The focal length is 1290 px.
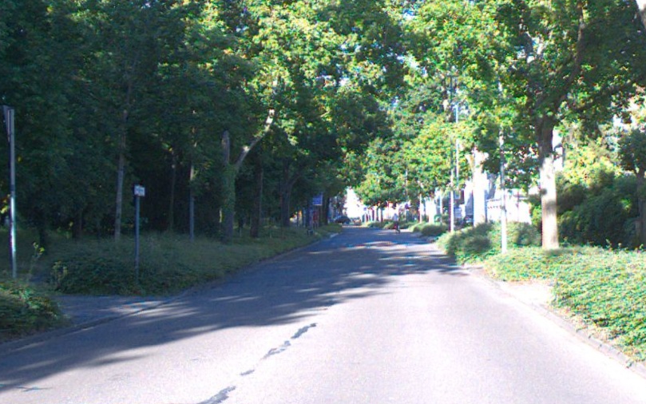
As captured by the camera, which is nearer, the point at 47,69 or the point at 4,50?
the point at 47,69

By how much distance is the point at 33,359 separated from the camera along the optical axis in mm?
15619

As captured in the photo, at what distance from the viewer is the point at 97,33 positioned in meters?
34.1

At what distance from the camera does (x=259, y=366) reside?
1339 centimetres

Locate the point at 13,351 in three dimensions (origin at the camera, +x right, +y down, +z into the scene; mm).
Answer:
(-3990, 1845, 17111)

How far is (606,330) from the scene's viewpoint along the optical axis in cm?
1577

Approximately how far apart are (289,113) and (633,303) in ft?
127

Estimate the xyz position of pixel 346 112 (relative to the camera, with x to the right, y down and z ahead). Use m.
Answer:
(1.26, -4.29, 65.51)

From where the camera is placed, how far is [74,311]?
23275 millimetres

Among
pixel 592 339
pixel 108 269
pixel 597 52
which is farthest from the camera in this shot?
pixel 597 52

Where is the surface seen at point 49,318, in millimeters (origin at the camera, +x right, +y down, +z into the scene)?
(-3998, 1643, 19362)

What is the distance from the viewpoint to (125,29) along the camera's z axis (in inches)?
1241

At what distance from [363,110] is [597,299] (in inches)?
2433

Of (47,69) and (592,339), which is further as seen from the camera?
(47,69)

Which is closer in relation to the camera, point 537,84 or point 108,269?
point 108,269

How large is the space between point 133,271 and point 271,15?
23.4 metres

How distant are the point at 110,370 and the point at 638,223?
2923 centimetres

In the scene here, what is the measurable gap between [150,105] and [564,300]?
605 inches

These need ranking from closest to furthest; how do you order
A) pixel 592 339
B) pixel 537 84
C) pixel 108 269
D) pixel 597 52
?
pixel 592 339
pixel 108 269
pixel 597 52
pixel 537 84

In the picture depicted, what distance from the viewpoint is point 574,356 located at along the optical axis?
13815mm

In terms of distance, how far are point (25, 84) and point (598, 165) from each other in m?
30.5

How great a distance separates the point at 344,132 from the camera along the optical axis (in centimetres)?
6542

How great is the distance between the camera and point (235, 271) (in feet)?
126
